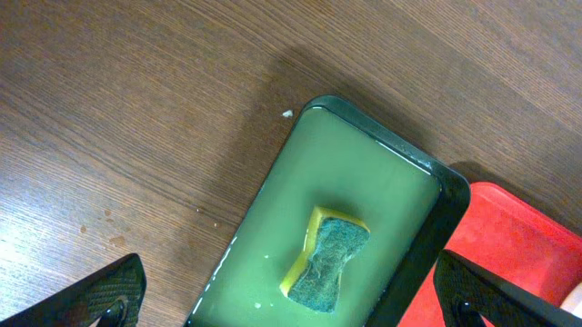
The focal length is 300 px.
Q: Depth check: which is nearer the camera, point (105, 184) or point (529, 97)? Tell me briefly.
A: point (105, 184)
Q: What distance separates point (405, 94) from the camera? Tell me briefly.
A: About 30.2 cm from the camera.
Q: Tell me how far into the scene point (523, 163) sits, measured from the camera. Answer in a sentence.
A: It's 33.7 cm away.
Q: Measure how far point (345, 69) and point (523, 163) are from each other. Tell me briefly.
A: Best guess: 23.8 cm.
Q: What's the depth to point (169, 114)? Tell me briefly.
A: About 26.7 cm.
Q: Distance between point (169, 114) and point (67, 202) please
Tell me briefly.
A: About 11.9 cm.
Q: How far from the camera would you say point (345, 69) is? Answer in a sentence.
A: That's 28.9 cm.
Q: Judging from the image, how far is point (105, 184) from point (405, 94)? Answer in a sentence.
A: My estimate is 30.2 cm.
